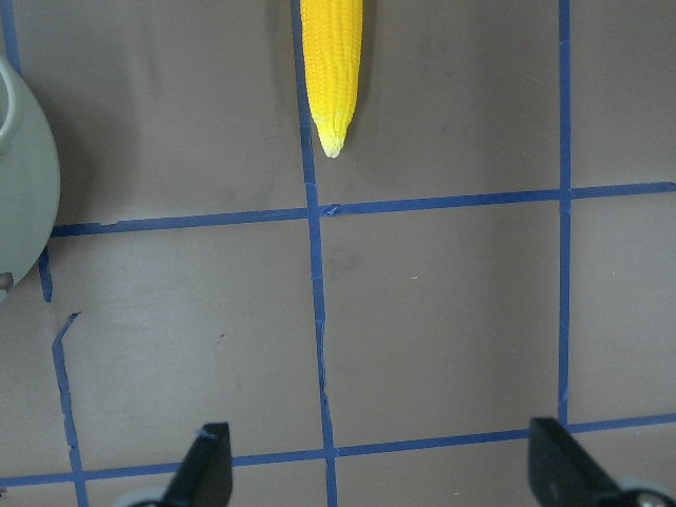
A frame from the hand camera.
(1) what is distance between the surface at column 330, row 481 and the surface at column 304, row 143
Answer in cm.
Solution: about 33.0 cm
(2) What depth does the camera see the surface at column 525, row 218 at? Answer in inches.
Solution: about 18.1 in
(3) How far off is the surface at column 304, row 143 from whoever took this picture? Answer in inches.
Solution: about 17.2 in
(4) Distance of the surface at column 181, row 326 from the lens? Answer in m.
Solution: about 0.455 m
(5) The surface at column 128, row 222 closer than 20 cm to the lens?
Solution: no
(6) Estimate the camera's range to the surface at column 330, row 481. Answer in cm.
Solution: about 48.9 cm
